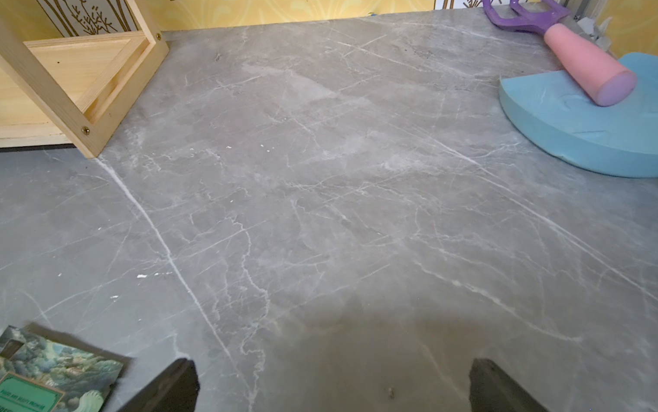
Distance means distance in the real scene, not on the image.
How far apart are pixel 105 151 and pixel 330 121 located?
20.9 centimetres

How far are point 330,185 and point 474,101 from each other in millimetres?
162

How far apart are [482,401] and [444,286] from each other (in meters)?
0.10

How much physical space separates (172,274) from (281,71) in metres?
0.24

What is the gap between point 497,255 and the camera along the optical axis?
182mm

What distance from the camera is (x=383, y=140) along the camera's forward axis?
0.25m

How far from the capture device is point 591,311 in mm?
159

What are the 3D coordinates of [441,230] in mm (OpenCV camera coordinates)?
(75, 15, 195)

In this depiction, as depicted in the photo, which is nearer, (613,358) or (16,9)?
(613,358)

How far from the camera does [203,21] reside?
43.1cm

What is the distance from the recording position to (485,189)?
213 millimetres

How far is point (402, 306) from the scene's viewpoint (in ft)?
0.55

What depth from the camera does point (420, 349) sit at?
0.504 feet

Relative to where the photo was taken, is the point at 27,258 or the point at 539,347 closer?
the point at 539,347

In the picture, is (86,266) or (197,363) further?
(86,266)

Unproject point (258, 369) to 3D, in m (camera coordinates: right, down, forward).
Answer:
(-0.037, 0.080, 0.153)

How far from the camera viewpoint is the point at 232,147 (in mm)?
259

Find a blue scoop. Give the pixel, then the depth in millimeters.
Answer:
(645, 126), 206 millimeters

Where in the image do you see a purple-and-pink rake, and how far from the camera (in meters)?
(578, 53), 0.258 meters
